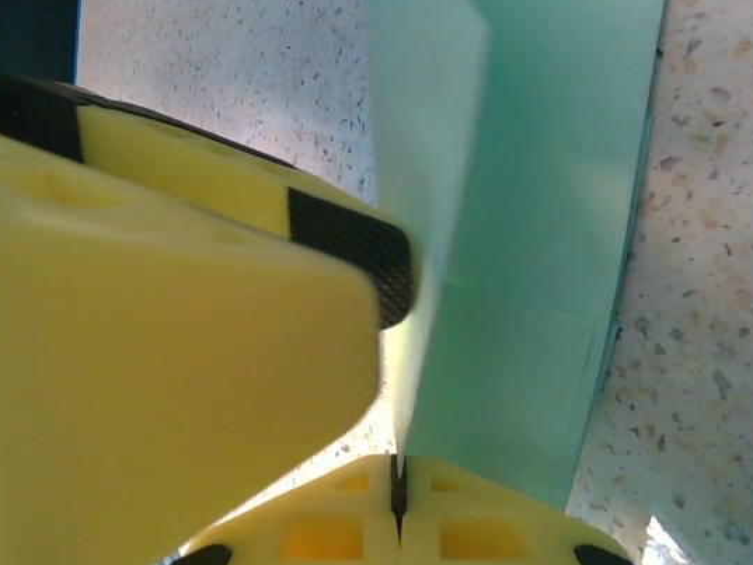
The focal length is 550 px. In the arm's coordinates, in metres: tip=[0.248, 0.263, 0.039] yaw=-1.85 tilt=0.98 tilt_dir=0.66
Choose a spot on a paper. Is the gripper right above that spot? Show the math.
Paper: pixel (546, 192)
Going straight down, the gripper lands at: (509, 456)
Offset right in the image ≈ 0.009 m
Offset up in the image ≈ 0.052 m
Image right, in the arm's axes = (cos(yaw), sin(yaw)) = (cos(-1.85), sin(-1.85)) = (-0.276, -0.961)
Image up, in the arm's axes = (-sin(yaw), cos(yaw)) = (0.961, -0.276)
Move = offset right * image right + offset up * image up = 0.009 * (-0.276, -0.961) + 0.052 * (0.961, -0.276) = (0.047, -0.023) m
New position = tip + move = (0.248, 0.263) + (0.047, -0.023) = (0.295, 0.240) m
Length of the move = sqrt(0.047^2 + (-0.023)^2) = 0.052 m
Lined up (within 0.02 m)? 0.052 >= 0.02, so no
